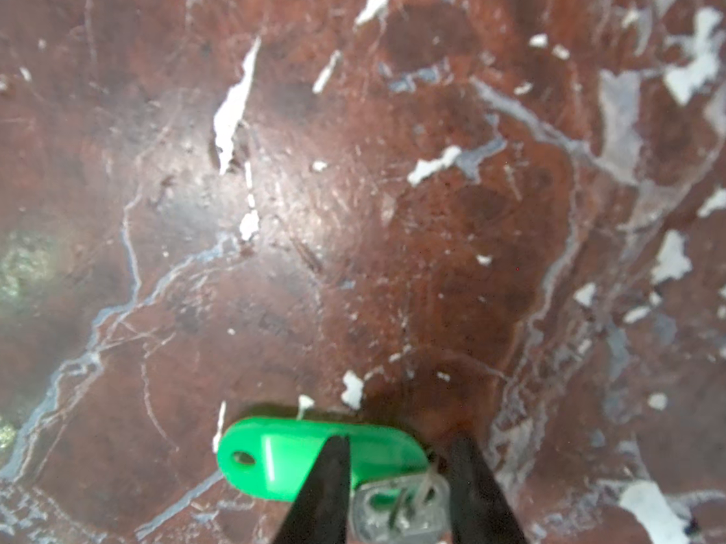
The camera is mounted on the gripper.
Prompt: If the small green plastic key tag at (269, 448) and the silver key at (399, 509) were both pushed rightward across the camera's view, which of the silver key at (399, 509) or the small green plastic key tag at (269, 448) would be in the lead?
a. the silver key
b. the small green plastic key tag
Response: a.

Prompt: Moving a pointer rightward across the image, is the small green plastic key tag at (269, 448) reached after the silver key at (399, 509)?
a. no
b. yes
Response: a.

